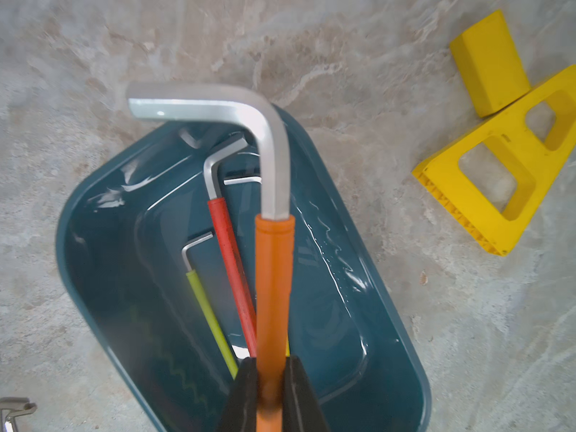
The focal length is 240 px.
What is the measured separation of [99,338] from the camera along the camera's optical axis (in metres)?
0.138

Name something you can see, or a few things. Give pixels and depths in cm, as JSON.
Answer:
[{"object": "red-sleeved key", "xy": [232, 262], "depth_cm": 19.4}, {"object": "yellow-sleeved key", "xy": [210, 317], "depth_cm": 20.3}, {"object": "orange-sleeved hex key", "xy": [271, 291], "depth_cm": 7.3}]

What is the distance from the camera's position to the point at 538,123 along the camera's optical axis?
211mm

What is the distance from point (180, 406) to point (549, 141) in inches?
13.41

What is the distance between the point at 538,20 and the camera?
0.205 m

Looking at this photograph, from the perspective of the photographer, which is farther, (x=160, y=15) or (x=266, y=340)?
(x=160, y=15)

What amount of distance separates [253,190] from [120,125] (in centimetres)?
11.9

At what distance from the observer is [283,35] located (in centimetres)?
19.3

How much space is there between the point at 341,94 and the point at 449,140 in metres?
0.095

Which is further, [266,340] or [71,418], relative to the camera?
[71,418]

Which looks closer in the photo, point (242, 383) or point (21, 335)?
point (242, 383)

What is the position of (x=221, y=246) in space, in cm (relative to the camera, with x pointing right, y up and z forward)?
(-5.5, -2.3, 19.3)

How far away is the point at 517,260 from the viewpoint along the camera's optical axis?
0.223 metres

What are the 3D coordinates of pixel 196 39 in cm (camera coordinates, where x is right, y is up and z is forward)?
(-7.2, 12.9, 18.9)

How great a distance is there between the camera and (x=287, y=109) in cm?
19.7

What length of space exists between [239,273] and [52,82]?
207 millimetres

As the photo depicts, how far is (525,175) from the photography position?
0.667 feet

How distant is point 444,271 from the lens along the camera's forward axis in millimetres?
219
